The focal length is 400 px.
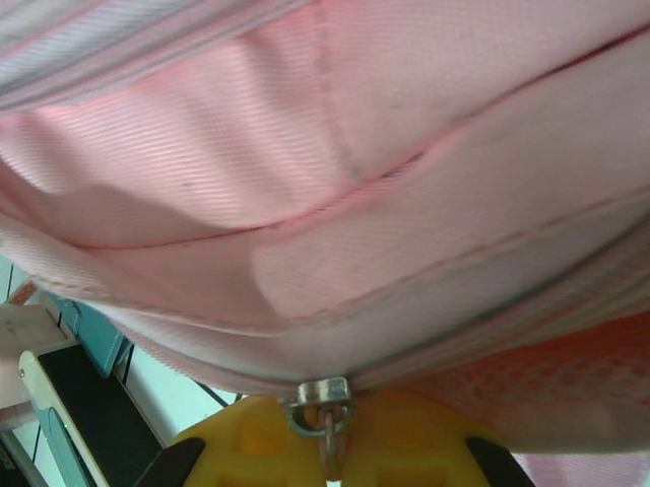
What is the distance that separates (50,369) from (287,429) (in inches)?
10.62

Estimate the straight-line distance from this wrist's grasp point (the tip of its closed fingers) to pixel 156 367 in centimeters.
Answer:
20.9

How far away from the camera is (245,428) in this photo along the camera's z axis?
69mm

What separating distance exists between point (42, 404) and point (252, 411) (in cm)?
28.1

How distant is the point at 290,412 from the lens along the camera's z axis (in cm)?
7.0

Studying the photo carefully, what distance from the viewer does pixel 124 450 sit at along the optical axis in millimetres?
249

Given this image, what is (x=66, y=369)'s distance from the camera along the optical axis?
27.2cm

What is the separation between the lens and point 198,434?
0.064 meters

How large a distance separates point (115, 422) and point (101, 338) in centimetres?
5.6

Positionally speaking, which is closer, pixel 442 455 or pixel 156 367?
pixel 442 455

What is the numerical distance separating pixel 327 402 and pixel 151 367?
0.756 ft

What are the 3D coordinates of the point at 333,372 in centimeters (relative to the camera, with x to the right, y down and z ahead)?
(0.2, 2.6, 8.3)

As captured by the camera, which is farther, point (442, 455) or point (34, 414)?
point (34, 414)

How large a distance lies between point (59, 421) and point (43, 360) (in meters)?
0.042

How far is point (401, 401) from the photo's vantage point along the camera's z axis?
0.074 meters

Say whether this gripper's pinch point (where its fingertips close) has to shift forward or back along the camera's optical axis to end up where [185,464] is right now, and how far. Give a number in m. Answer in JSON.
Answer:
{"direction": "back", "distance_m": 0.037}

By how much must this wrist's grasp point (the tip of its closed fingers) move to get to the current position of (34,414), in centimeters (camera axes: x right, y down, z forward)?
(-23.8, 10.1, 23.0)

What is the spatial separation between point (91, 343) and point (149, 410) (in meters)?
0.063

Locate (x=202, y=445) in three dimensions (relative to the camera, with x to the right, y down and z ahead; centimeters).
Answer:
(-1.9, 3.0, 6.1)

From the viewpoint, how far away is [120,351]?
0.274m

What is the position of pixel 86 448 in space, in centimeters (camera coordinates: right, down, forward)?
(-14.4, 12.2, 24.1)

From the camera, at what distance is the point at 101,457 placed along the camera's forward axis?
24.0cm

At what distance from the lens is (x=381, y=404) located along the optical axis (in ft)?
0.243

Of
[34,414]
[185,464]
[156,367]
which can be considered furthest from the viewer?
[34,414]

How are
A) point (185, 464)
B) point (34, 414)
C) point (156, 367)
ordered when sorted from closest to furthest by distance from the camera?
point (185, 464)
point (156, 367)
point (34, 414)
